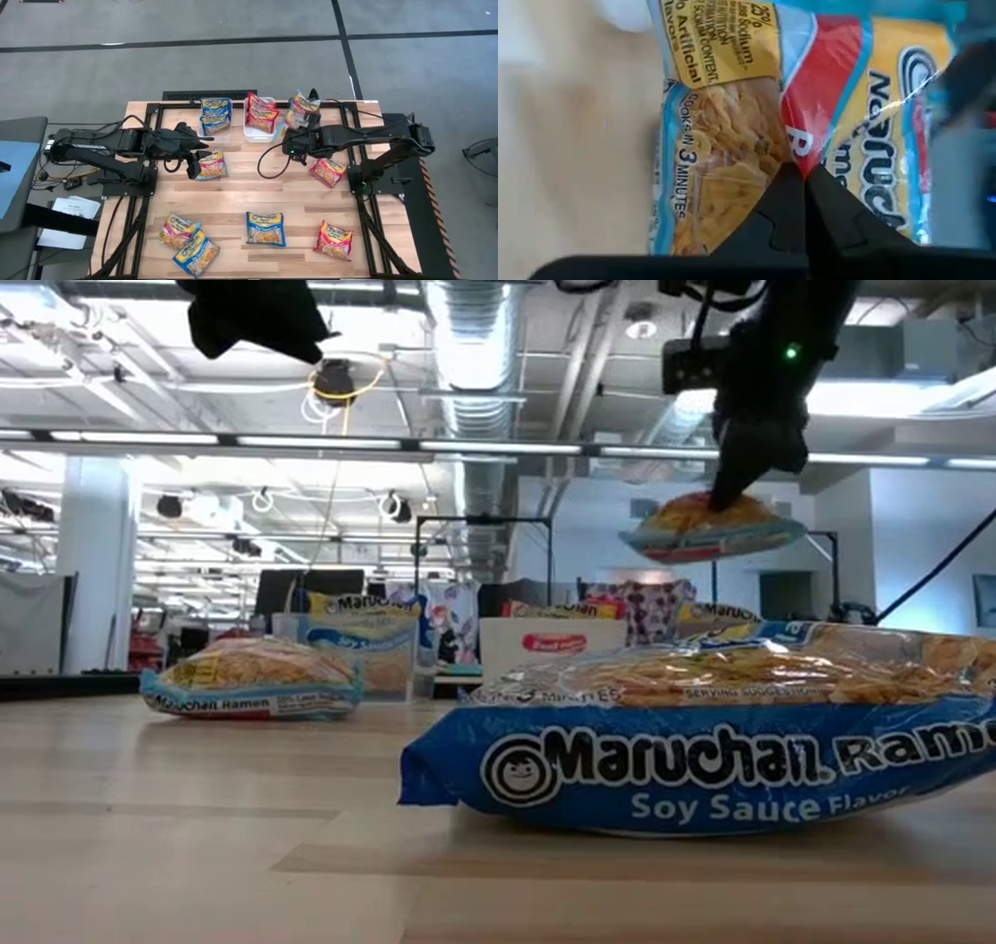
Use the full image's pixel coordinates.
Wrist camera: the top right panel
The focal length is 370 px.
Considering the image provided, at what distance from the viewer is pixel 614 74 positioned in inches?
10.14

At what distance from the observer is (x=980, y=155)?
109.34 inches

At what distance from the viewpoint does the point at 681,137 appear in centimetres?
11.6

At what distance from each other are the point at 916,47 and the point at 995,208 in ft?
10.676

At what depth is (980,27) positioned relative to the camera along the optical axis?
2.361 metres

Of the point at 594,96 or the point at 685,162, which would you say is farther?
the point at 594,96

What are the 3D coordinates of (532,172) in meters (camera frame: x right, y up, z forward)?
(-0.128, -0.020, 0.226)

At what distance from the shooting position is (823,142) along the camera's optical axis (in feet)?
0.348

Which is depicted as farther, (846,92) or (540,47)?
(540,47)

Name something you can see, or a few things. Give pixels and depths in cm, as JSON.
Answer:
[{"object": "blue-and-orange packet", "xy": [777, 92], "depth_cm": 10.6}]

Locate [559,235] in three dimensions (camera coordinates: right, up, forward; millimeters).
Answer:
(-116, -59, 235)

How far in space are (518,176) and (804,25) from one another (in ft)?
0.643

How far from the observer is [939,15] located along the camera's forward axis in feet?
0.407

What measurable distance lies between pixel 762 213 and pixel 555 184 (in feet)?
0.660

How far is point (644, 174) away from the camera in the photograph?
271mm

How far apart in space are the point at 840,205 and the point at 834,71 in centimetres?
4.8

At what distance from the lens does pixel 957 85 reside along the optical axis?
250.5cm
